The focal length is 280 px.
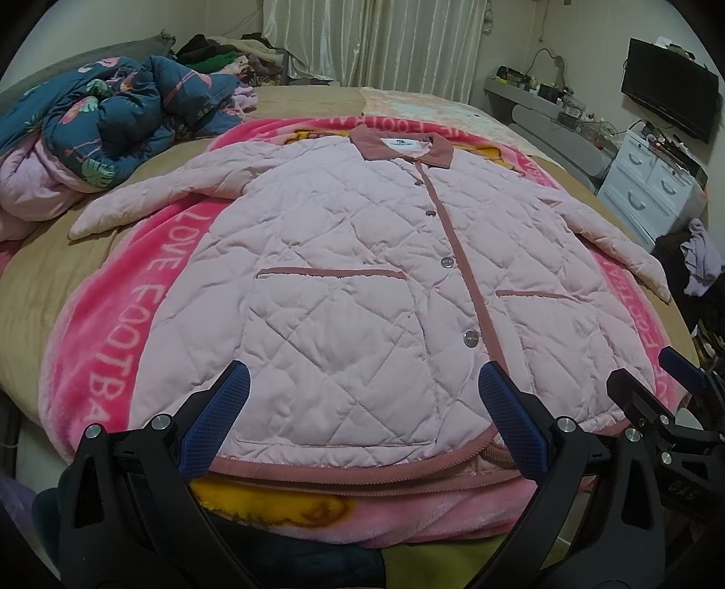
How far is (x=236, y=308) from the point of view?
0.23 m

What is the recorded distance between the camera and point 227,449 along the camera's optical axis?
0.521 ft

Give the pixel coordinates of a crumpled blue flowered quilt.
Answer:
(113, 122)

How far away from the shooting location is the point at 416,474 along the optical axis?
15.2 cm

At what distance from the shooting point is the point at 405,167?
46.8 centimetres

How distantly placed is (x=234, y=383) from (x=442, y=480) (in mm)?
160

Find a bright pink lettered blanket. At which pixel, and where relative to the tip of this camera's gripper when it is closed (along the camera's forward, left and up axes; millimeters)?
(149, 289), offset (118, 240, 33)

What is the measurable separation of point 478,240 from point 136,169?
853mm

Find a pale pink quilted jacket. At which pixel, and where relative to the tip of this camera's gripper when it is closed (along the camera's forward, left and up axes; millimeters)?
[363,281], offset (125, -1, 41)

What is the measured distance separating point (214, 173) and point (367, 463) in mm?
448

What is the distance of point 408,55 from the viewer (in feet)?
6.38

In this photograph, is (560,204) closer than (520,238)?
No

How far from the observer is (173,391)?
0.523ft

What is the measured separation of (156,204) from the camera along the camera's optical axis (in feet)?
1.15

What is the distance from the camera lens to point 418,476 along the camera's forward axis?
5.95 inches

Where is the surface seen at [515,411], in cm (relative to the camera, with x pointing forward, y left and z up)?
(7.5, -5.0, -4.0)

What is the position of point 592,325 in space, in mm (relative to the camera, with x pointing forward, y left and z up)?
(240, -269, -43)

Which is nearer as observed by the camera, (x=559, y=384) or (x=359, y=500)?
(x=359, y=500)

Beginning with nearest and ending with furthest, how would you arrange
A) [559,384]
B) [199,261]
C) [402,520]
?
[402,520], [559,384], [199,261]

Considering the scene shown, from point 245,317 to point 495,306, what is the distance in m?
0.23
